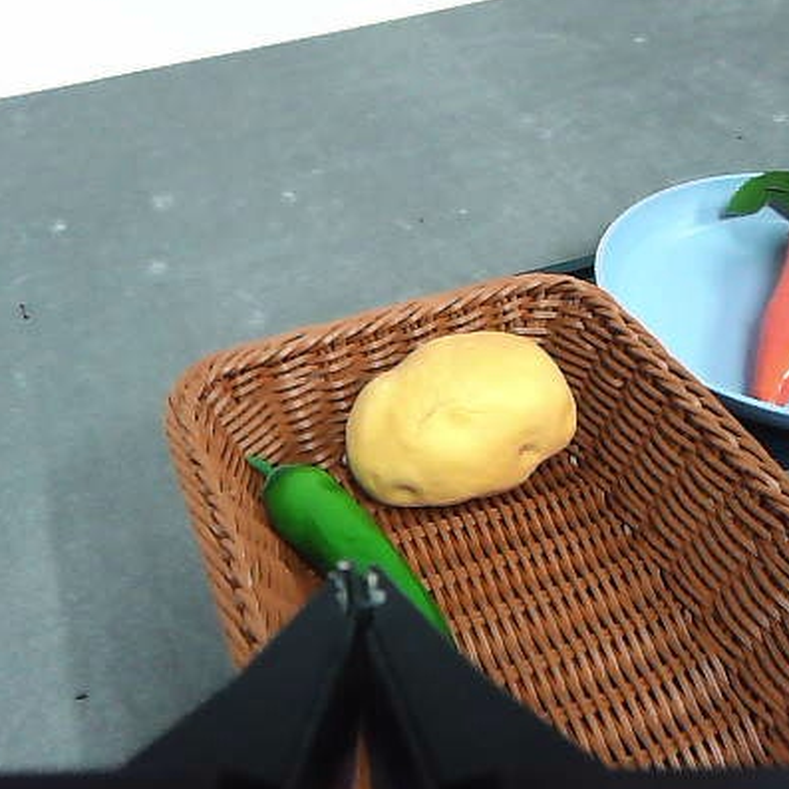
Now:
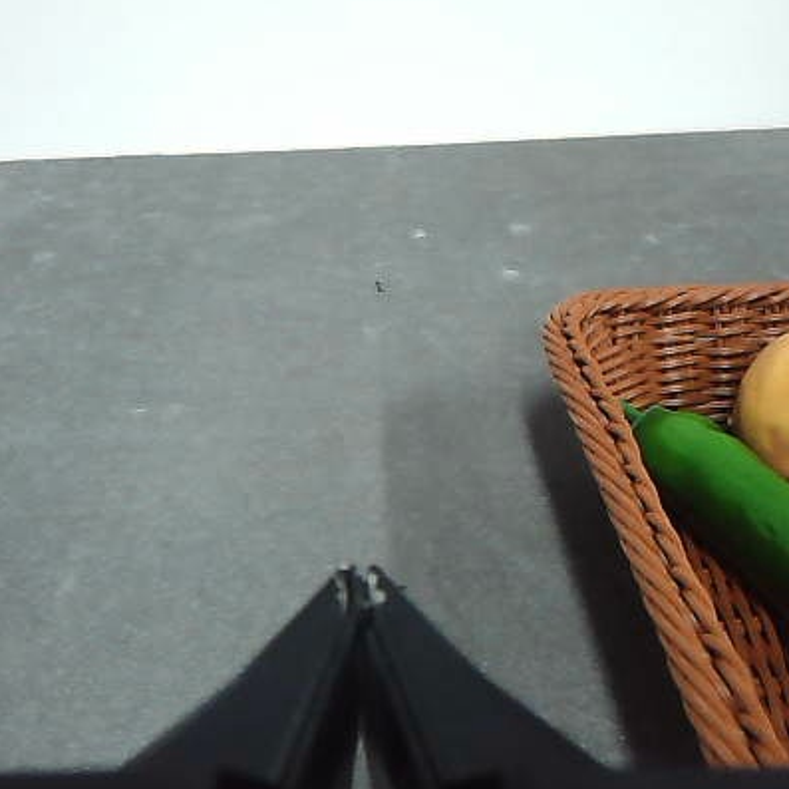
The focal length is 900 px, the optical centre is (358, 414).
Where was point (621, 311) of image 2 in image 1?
[238, 372]
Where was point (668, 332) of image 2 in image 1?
[285, 379]
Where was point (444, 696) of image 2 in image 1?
on the gripper
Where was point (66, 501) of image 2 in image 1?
out of view
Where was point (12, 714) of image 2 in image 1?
out of view
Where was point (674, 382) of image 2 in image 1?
[301, 419]
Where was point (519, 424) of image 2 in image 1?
hidden
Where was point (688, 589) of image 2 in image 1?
hidden
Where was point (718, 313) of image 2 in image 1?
[324, 353]
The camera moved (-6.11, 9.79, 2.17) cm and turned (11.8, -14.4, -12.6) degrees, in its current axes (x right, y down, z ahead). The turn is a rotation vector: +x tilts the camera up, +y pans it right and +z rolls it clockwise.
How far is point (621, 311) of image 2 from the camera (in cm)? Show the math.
Same point in image 1: (238, 372)
Lens distortion: small
Corrected for the turn = (238, 372) rotated by (-11.8, 14.4, 12.6) degrees = (456, 558)
Shift in y = 558 - 311 = 247 px
Pixels from centre = 558 - 414 = 144 px
Depth = (focal length * move down - pixels from centre * move ahead) / shift = (900 * 9.79 - 144 * 2.17) / 247 = (8811 - 312.48) / 247 = 8498.52 / 247 = 34.4 cm
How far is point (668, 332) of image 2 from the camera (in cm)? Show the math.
Same point in image 1: (285, 379)
Lens distortion: small
Corrected for the turn = (285, 379) rotated by (-11.8, 14.4, 12.6) degrees = (501, 576)
Shift in y = 576 - 332 = 244 px
Pixels from centre = 576 - 414 = 162 px
Depth = (focal length * move down - pixels from centre * move ahead) / shift = (900 * 9.79 - 162 * 2.17) / 244 = (8811 - 351.54) / 244 = 8459.46 / 244 = 34.7 cm
